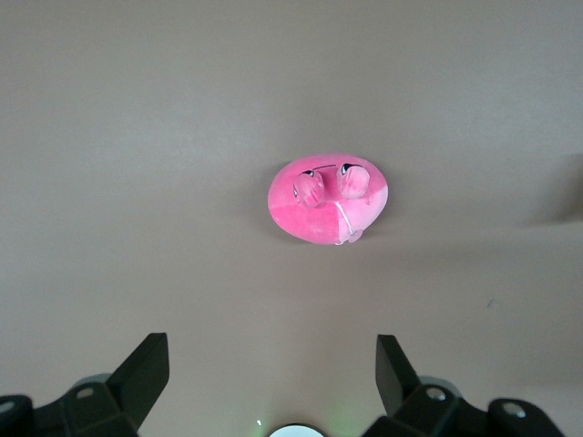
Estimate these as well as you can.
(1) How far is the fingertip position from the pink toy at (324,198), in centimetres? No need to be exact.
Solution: 36
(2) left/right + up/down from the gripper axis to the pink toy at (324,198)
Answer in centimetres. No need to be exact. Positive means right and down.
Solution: [5, -7]
